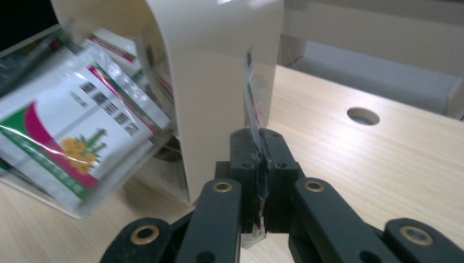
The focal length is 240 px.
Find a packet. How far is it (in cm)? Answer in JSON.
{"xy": [81, 118], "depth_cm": 13.7}
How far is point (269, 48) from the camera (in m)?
0.237
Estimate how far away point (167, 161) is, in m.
0.195
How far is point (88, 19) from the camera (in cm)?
20.4
